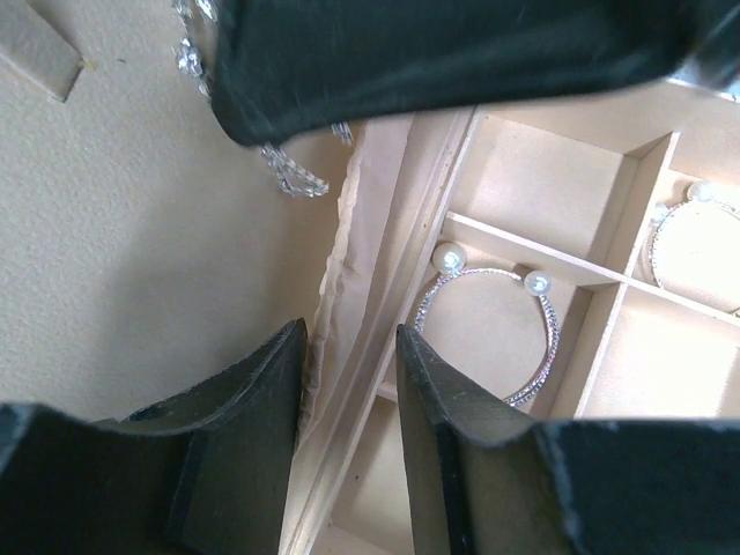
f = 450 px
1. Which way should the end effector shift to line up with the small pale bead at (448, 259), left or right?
Right
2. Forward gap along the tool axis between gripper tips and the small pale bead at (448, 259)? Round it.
6 cm
